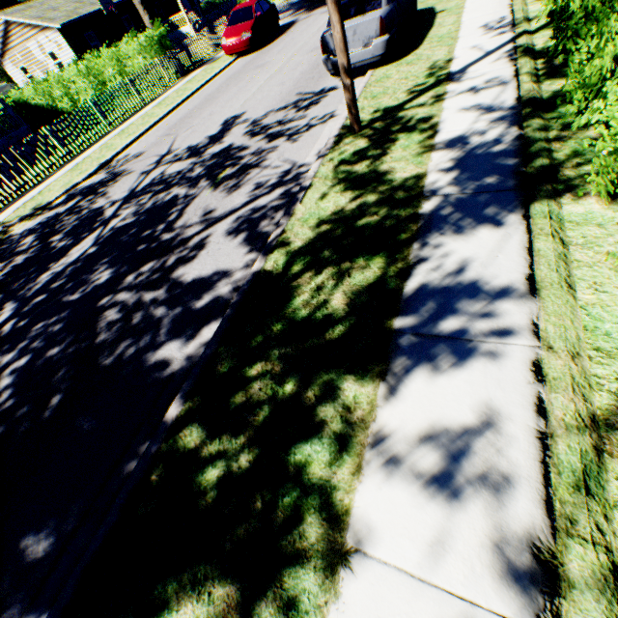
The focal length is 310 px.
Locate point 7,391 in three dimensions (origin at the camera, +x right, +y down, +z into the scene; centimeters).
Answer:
(-436, 119, 446)

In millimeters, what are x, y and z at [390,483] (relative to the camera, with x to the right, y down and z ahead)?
(594, 1269, 2250)

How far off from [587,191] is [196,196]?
6.59 m

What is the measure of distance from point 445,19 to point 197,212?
938 cm

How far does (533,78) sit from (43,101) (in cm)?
2906

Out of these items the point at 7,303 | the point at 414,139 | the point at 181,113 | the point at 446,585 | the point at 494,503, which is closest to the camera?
the point at 446,585

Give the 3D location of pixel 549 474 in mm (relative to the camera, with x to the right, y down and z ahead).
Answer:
(1570, 1079, 2014)

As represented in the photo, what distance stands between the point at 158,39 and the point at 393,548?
22.7 m

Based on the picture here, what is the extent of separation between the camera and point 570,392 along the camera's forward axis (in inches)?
88.8

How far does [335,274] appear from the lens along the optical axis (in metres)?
3.77

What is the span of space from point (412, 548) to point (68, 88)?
1122 inches

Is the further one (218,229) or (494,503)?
(218,229)

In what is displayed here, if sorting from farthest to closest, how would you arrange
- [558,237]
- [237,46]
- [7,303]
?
[237,46] > [7,303] > [558,237]

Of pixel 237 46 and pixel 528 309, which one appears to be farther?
pixel 237 46

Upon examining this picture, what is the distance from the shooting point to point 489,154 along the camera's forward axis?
4355 mm

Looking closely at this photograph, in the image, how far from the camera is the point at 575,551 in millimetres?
1764

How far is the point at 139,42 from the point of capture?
52.5 ft

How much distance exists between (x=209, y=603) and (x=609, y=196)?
17.4 feet

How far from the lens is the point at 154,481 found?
2.81 metres

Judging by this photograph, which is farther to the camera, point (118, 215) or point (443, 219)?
point (118, 215)

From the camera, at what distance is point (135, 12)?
3077cm

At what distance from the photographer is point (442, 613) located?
1.78m

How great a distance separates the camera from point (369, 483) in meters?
2.29
